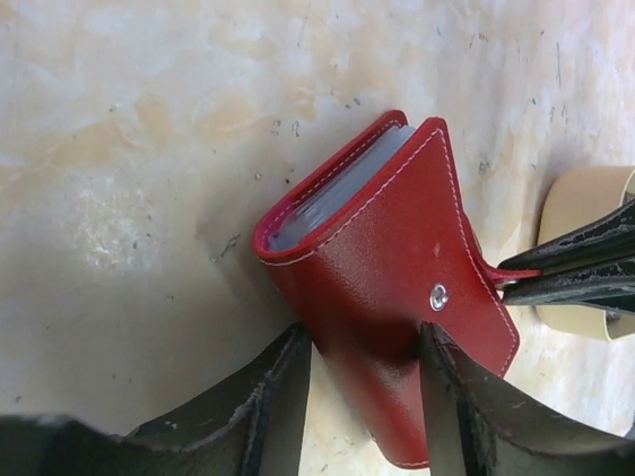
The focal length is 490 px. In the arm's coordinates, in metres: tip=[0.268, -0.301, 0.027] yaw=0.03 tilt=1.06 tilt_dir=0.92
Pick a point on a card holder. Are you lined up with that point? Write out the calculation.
Card holder: at (372, 258)
Going straight down, the gripper lands at: (361, 332)
Error right in the picture ≈ -0.008 m, after correcting for the viewing angle (in raw pixels, the point is right of the landing spot)
Error up in the picture ≈ 0.024 m
Picture right, in the arm's axes = (cos(yaw), sin(yaw)) = (cos(0.03), sin(0.03)) = (1.000, 0.030)
Picture up, in the arm's axes = (-sin(yaw), cos(yaw)) = (-0.030, 1.000)
Move = error right * picture right + error up * picture up = -0.008 * (1.000, 0.030) + 0.024 * (-0.030, 1.000) = (-0.009, 0.024) m
New position = tip + move = (0.268, -0.301) + (-0.009, 0.024) = (0.259, -0.277) m
Length of the move = sqrt((-0.009)^2 + 0.024^2) = 0.026 m
Lined up (within 0.02 m)? 0.026 >= 0.02, so no
